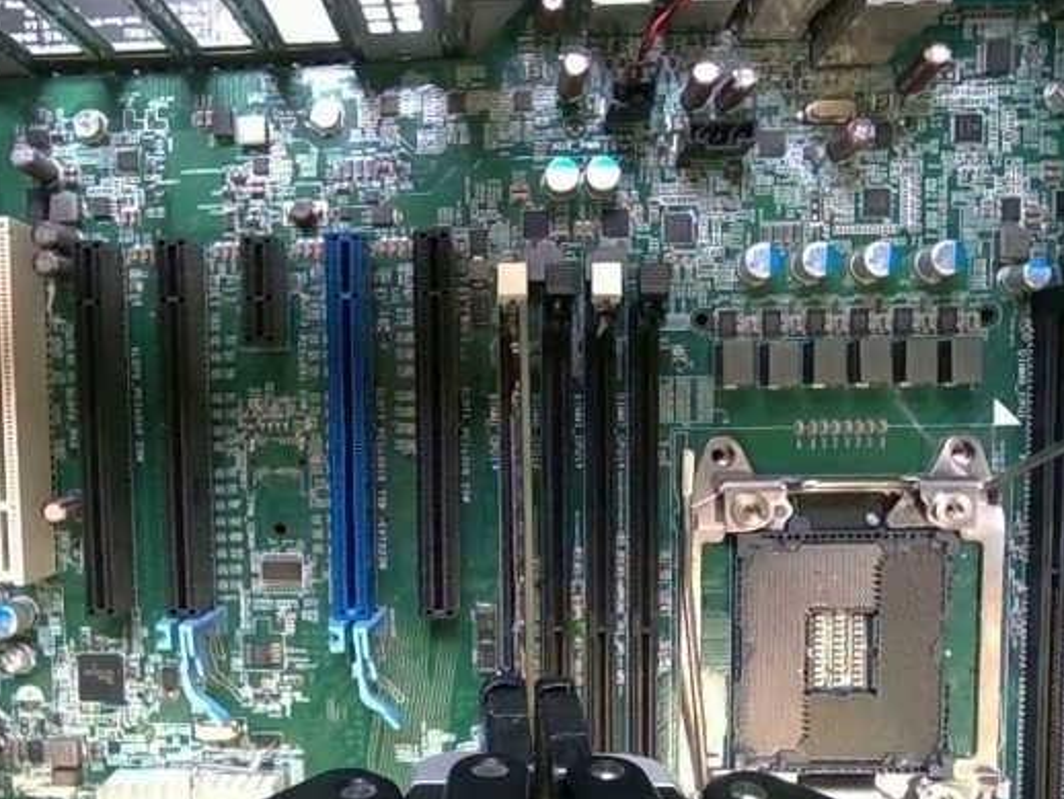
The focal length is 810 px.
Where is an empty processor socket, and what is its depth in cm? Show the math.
Position in the image: (839, 641)
Edge pixels: (841, 769), (845, 531)
Apparent span = √((845 − 841)² + (769 − 531)²) = 238 px
True span ≈ 5.7 cm
Distance = focal length × true span / apparent span = 810 × 5.7 / 238 = 19.4 cm
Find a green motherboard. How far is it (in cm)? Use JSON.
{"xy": [276, 475], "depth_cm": 19.8}
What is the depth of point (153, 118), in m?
0.195
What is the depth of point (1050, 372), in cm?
18.6
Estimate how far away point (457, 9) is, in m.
0.174
